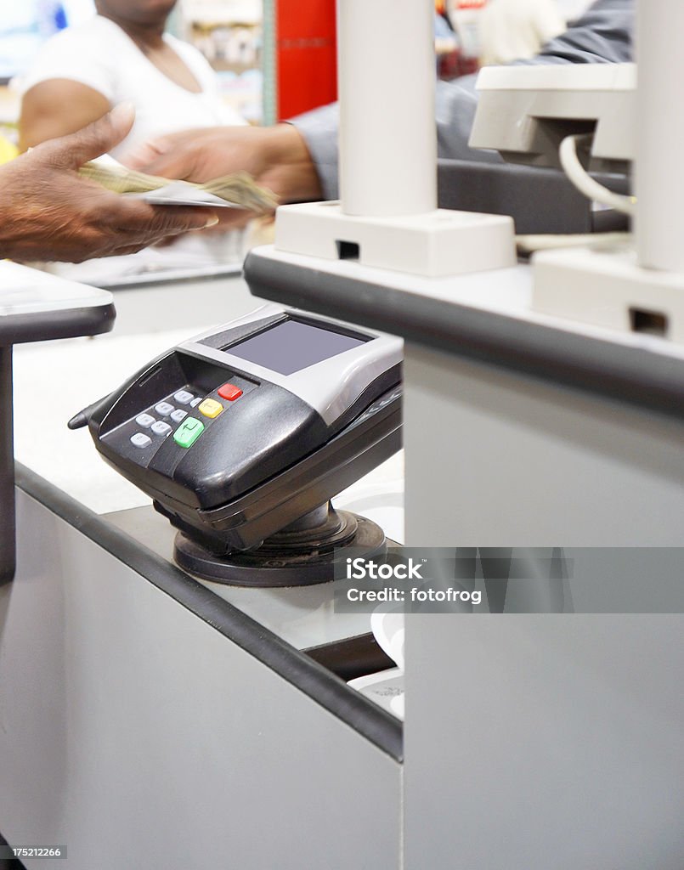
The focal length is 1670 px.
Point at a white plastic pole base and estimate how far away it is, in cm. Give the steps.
Position in the image: (398, 239)
Endpoints: (277, 229), (513, 247)
Apparent size = √((513 - 277)² + (247 - 229)²) = 237 px
Real size ≈ 13.2 cm
Distance = focal length × real size / apparent size = 1670 × 13.2 / 237 = 93.0 cm
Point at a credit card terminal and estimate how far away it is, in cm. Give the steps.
Position in the image: (257, 439)
Endpoints: (145, 492), (398, 371)
Apparent size = √((398 - 145)² + (492 - 371)²) = 280 px
Real size ≈ 19.9 cm
Distance = focal length × real size / apparent size = 1670 × 19.9 / 280 = 118.7 cm
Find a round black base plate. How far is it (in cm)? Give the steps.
Position in the image: (279, 561)
Endpoints: (180, 567), (386, 547)
Apparent size = √((386 - 180)² + (567 - 547)²) = 207 px
Real size ≈ 15.2 cm
Distance = focal length × real size / apparent size = 1670 × 15.2 / 207 = 122.6 cm
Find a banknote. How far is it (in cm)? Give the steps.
Position in the image: (180, 189)
Endpoints: (79, 172), (276, 200)
Apparent size = √((276 - 79)² + (200 - 172)²) = 199 px
Real size ≈ 15.3 cm
Distance = focal length × real size / apparent size = 1670 × 15.3 / 199 = 128.4 cm
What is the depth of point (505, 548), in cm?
91.3
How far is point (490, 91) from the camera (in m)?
0.955
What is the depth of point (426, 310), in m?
0.891
